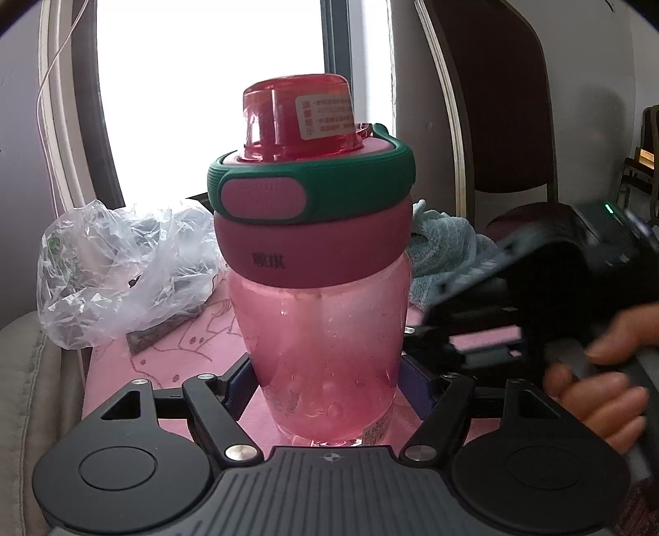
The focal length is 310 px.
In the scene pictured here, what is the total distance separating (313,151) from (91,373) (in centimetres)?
30.0

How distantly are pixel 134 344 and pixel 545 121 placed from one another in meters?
0.821

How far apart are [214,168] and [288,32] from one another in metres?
0.613

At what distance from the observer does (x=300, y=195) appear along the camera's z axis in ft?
0.220

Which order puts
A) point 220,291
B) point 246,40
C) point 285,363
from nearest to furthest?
1. point 285,363
2. point 220,291
3. point 246,40

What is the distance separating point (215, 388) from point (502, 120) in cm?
60.3

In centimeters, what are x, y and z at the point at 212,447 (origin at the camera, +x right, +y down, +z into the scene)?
(-3.0, 3.8, 6.3)

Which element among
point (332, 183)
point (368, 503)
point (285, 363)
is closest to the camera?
point (368, 503)

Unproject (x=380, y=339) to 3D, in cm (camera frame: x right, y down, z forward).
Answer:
(1.5, 1.7, 10.2)

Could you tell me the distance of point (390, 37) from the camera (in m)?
0.385

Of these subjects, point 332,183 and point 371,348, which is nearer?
point 332,183

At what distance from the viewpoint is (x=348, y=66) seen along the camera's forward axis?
49.0 centimetres

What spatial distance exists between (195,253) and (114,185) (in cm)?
39.3

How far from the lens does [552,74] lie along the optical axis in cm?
58.1

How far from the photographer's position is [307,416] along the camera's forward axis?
0.115m

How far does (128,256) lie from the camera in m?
0.294

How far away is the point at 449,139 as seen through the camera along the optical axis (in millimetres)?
458

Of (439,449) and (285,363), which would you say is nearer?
(439,449)

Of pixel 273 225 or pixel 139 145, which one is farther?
pixel 139 145

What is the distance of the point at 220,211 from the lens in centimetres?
7.5

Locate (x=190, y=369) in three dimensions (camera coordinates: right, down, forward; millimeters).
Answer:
(-120, 66, 226)

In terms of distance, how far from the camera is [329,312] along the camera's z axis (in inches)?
3.49
